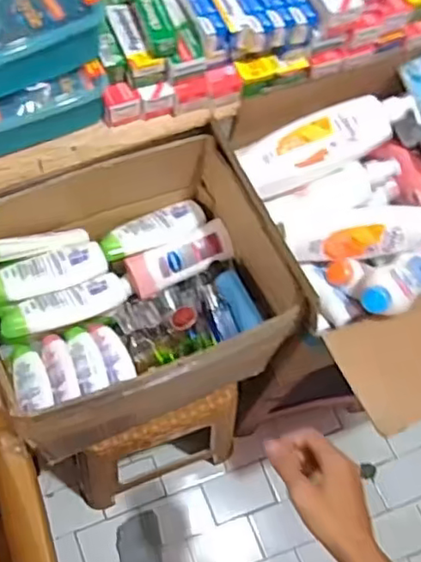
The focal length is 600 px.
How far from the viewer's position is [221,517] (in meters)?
1.328

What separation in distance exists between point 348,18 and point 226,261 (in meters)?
0.358

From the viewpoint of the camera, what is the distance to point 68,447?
0.876 m

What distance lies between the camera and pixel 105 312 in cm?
79.5

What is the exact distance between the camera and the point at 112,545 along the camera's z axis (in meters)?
1.274

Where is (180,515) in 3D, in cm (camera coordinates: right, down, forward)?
(-6.9, 51.3, 130.5)

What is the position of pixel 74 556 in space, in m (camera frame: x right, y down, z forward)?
(-0.297, 0.597, 1.259)

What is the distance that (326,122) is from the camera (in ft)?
2.681

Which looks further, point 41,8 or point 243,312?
point 243,312

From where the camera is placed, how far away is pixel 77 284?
0.794m

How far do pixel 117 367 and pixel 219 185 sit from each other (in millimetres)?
323

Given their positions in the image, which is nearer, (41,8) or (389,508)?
(41,8)

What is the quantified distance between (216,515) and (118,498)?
222 mm

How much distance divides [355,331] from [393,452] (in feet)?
2.461

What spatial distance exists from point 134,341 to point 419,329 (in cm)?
36.7

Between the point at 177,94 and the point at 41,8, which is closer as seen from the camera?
the point at 41,8

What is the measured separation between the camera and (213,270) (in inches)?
36.36

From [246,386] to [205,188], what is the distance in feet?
1.769

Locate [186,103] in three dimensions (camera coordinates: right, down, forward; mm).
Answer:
(-35, -227, 775)

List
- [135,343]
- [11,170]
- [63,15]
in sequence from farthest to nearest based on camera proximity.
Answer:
[135,343] > [11,170] > [63,15]

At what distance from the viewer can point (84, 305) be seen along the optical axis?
30.73 inches

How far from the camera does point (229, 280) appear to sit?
86.4cm

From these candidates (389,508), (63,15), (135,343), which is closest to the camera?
(63,15)
